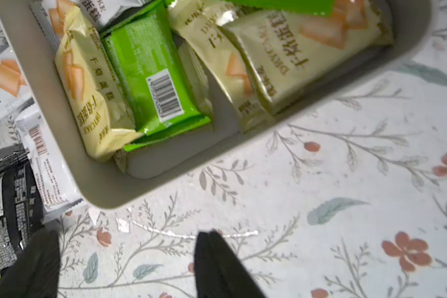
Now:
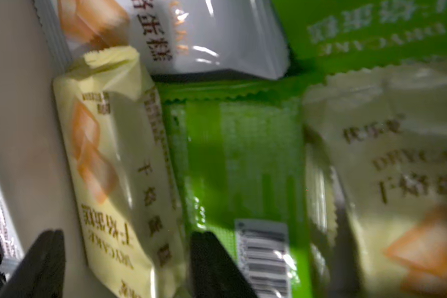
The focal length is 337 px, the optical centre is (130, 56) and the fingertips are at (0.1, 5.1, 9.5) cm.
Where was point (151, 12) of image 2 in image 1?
out of view
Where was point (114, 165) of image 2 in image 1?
[79, 63]
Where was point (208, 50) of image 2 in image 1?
[112, 5]
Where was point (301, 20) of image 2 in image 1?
out of view
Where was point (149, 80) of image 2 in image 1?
[89, 23]
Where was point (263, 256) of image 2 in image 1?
[163, 91]
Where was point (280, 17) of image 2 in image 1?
out of view
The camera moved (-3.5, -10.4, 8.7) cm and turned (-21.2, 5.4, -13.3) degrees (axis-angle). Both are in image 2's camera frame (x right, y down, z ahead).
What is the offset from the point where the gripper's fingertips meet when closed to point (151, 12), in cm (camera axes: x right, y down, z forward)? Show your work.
Match in image 1: out of view, so can't triangulate
Depth ≈ 9.7 cm
Right of the camera = (x - centre x) × depth / focal length = (151 - 130) × 9.7 / 337 = 0.6 cm
Down from the camera = (y - centre y) × depth / focal length = (12 - 56) × 9.7 / 337 = -1.3 cm
From the fingertips = (right, down, depth) - fingertips = (0.6, -1.3, 9.7) - (0.1, 5.1, 9.5) = (0.5, -6.4, 0.2) cm
Between the fingers? no
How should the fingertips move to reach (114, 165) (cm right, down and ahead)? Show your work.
Match in image 1: (79, 63)
Lens distortion: small
With the camera's turn undone = (79, 63) rotated by (21.2, -5.4, 13.3) degrees = (56, -84)
Disparity in y = -84 - 165 = -249 px
Pixels from centre = -84 - 56 = -140 px
Depth = (focal length × move down - pixels from centre × move ahead) / disparity = (337 × (-10.4) - (-140) × 8.7) / (-249) = (-3504.8 - (-1218)) / (-249) = -2286.8 / (-249) = 9.2 cm
Right of the camera ≈ -0.4 cm
Down from the camera ≈ 2.7 cm
From the fingertips = (right, down, depth) - fingertips = (-0.4, 2.7, 9.2) - (0.1, 5.1, 9.5) = (-0.5, -2.4, -0.3) cm
Between the fingers? no
